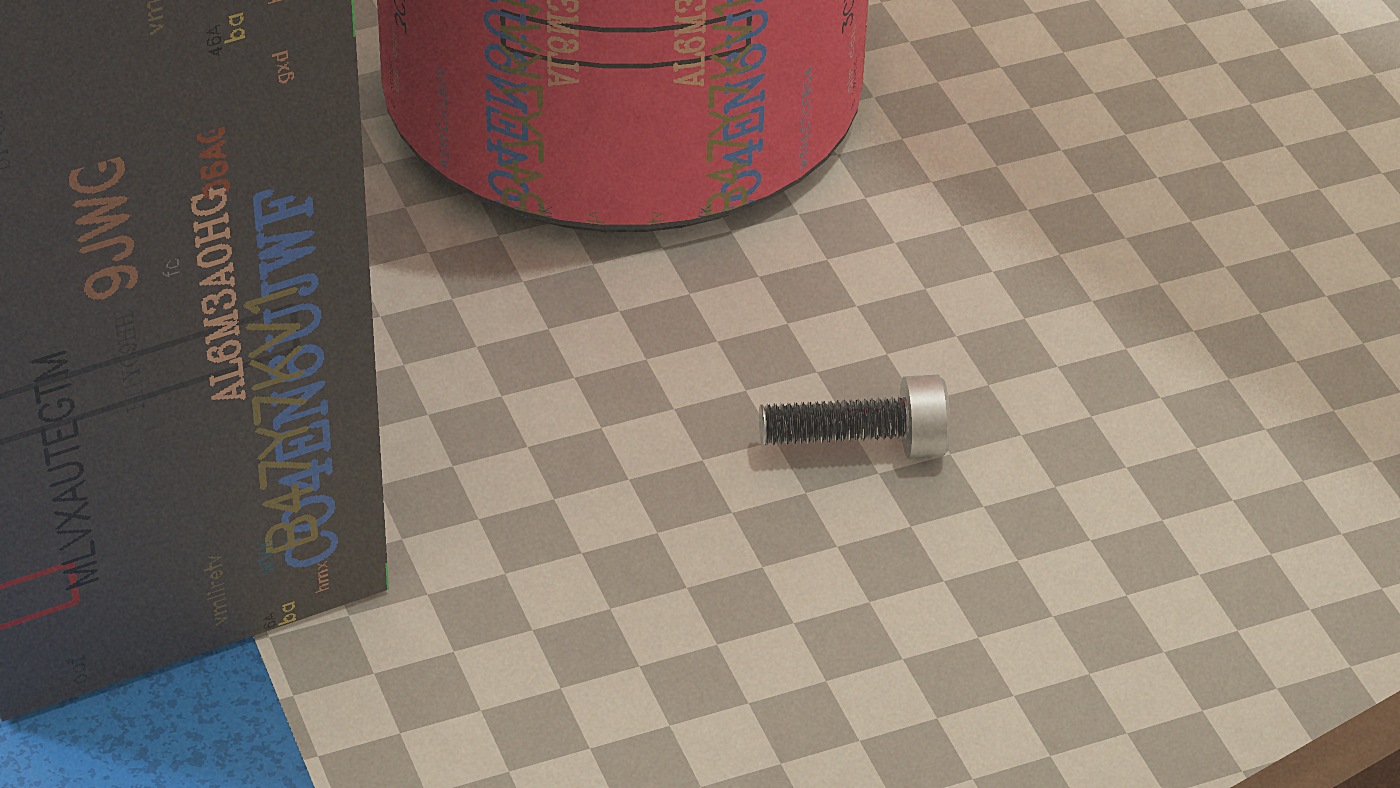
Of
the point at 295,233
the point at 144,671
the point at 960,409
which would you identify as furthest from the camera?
the point at 960,409

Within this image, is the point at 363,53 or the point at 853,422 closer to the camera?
the point at 853,422

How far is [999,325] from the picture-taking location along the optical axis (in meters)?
0.502

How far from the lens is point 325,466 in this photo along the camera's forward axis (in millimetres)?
440

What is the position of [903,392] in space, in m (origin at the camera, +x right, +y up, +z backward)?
(0.028, 0.000, -0.480)

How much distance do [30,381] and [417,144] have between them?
0.400 feet

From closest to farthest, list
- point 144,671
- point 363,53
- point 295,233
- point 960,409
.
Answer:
point 295,233
point 144,671
point 960,409
point 363,53

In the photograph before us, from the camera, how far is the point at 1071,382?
494mm

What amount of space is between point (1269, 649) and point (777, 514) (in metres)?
0.069

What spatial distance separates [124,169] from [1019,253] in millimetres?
164

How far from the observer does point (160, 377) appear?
0.417m

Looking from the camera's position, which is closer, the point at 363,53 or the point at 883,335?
the point at 883,335

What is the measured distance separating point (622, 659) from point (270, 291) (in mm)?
73

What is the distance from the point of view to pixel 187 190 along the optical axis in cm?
40.0

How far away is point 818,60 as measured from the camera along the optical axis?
1.657ft

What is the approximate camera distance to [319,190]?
0.410 metres

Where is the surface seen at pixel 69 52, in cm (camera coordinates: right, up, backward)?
(-6.9, 3.7, -38.0)

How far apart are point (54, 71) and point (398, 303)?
127 mm

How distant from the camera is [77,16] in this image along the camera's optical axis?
377 millimetres

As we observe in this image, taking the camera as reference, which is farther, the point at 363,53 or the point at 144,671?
the point at 363,53

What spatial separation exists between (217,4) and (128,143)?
20 millimetres

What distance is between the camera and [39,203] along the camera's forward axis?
391mm

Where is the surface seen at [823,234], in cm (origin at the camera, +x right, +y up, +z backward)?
(1.8, 2.4, -51.6)
